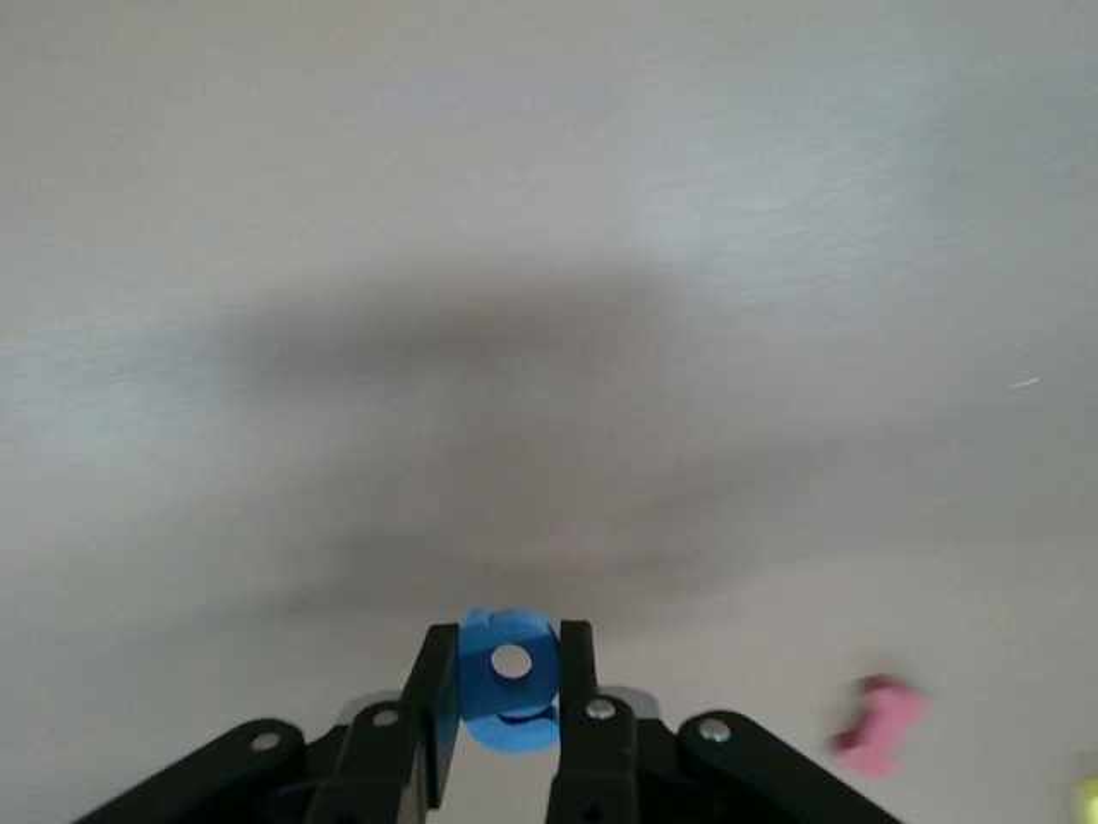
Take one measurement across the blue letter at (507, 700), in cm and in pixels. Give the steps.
True size ≈ 3.2 cm
Edge pixels: (507, 610), (507, 752)
Size in the image = 752 − 610 = 142 px
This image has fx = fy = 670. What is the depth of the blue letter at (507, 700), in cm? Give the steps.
Depth = focal length × true size / size in the image = 670 × 3.2 / 142 = 15.1 cm
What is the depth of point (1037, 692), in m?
0.210
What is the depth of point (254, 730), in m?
0.109
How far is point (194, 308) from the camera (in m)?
0.200
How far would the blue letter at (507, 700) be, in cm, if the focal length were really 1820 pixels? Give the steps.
Depth = focal length × true size / size in the image = 1820 × 3.2 / 142 = 41.0 cm
